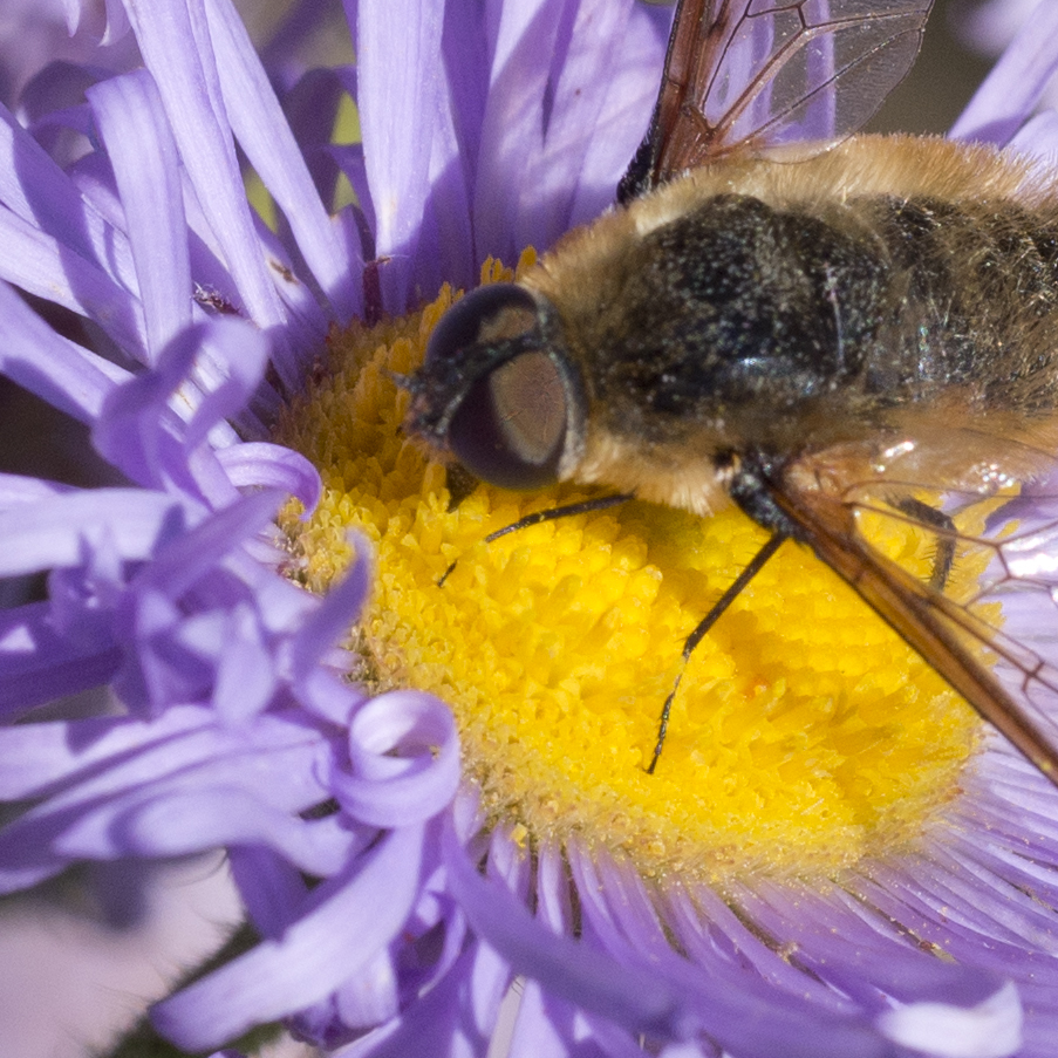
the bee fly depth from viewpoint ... 4 centimetres.
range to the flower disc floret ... 5 centimetres.
